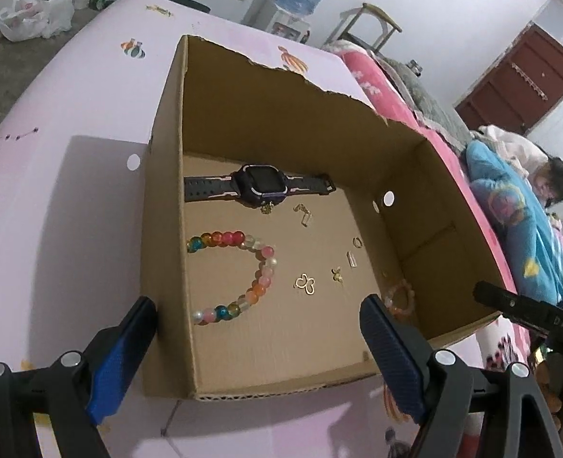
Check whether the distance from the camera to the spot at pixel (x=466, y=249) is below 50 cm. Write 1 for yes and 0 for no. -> 1
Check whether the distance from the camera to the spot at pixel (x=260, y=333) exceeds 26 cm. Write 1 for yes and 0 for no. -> 0
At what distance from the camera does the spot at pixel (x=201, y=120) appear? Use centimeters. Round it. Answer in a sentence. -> The spot at pixel (x=201, y=120) lies at roughly 24 cm from the camera.
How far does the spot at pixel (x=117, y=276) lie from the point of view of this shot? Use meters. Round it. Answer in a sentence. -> The estimated depth of the spot at pixel (x=117, y=276) from the camera is 0.17 m.
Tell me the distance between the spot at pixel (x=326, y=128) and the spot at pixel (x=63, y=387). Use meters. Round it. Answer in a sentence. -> The distance separating the spot at pixel (x=326, y=128) and the spot at pixel (x=63, y=387) is roughly 0.28 m.
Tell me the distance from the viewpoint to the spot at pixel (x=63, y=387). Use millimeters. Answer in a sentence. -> The spot at pixel (x=63, y=387) is at a depth of 52 mm.
